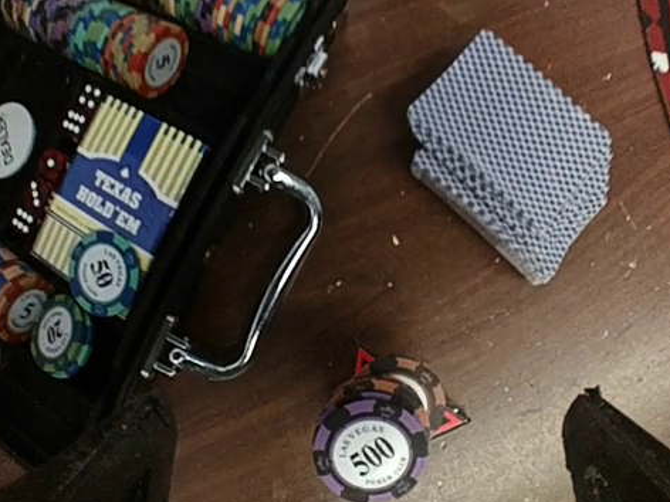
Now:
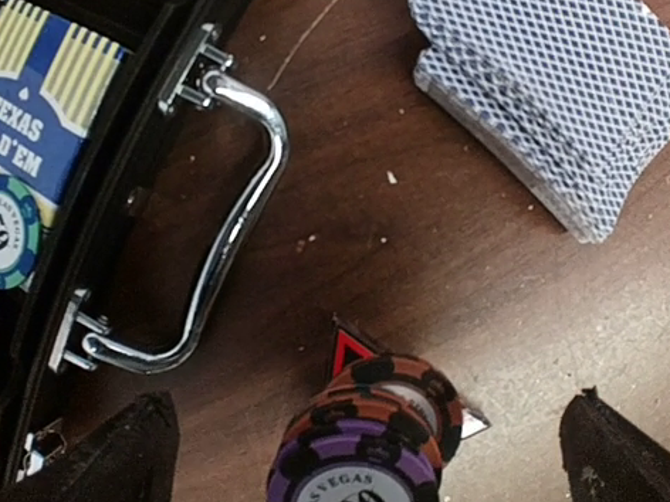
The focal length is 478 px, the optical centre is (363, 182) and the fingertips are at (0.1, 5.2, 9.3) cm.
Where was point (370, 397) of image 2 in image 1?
[381, 379]
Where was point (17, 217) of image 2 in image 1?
[121, 263]
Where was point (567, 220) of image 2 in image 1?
[521, 268]
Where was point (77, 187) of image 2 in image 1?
[174, 245]
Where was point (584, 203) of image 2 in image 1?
[532, 255]
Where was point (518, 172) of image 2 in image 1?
[485, 235]
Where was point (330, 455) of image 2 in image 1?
[356, 412]
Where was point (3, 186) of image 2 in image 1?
[109, 240]
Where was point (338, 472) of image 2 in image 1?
[361, 425]
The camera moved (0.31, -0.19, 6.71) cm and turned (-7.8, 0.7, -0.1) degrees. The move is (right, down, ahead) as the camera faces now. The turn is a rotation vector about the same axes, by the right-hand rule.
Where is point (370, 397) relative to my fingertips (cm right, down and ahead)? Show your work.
Same point in image 1: (381, 379)
Lens distortion: noticeable, but triangulation still works here
Without the rotation = (381, 379) rotated by (7.8, -0.7, 0.1) degrees = (374, 306)
Parallax in y = 306 − 397 = -91 px
Pixels from centre = 306 − 182 = 124 px
Depth = (focal length × move down − pixels from centre × move ahead) / parallax = (478 × (-0.19) − 124 × 6.71) / (-91) = (-90.82 − 832.04) / (-91) = -922.86 / (-91) = 10.1 cm
Right of the camera ≈ 0.1 cm
Down from the camera ≈ 4.9 cm
Offset = (right, down, depth) − fingertips = (0.1, 4.9, 10.1) − (0.1, 5.2, 9.3) = (0.0, -0.3, 0.8) cm
Between the fingers? maybe
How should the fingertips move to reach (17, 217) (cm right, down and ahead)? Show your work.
Same point in image 1: (121, 263)
Lens distortion: too large to triangulate
Estimated depth ≈ 13.0 cm
Right of the camera ≈ -11.5 cm
Down from the camera ≈ 1.2 cm
Offset = (right, down, depth) − fingertips = (-11.5, 1.2, 13.0) − (0.1, 5.2, 9.3) = (-11.6, -4.0, 3.7) cm
Between the fingers? no
